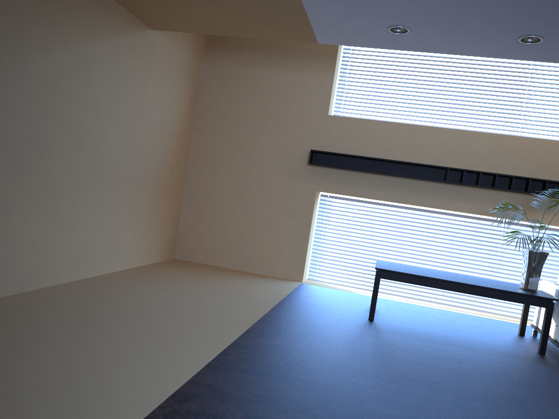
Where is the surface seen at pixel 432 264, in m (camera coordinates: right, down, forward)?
(2.30, 0.63, 7.26)

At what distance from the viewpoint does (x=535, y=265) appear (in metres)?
5.39

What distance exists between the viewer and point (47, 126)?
445cm

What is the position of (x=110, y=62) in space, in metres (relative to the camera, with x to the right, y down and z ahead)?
(-1.83, -1.73, 5.25)

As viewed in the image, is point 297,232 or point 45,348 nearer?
point 45,348

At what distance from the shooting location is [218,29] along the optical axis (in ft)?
18.3

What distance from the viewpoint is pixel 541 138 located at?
6.90 meters

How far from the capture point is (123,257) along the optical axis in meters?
6.17

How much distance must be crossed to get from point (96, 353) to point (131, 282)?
7.65 feet

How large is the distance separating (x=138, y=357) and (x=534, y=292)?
426 cm

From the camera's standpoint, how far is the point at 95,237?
5.49m

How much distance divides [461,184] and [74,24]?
5.06m

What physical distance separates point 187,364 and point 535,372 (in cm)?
317

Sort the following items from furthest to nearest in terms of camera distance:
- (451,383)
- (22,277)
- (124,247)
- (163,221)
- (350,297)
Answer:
(163,221), (350,297), (124,247), (22,277), (451,383)

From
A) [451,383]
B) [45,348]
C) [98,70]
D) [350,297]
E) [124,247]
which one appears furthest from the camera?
[350,297]

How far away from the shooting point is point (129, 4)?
5.19 m

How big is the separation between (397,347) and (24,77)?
4071 millimetres

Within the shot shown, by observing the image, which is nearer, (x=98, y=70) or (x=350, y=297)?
(x=98, y=70)

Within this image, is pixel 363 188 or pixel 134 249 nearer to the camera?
pixel 134 249

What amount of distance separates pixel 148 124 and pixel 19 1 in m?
2.43

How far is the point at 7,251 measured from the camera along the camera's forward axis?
166 inches

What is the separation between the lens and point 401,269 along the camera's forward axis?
565 centimetres

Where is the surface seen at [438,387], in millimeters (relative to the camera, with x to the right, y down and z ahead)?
(1185, 1232, 3616)
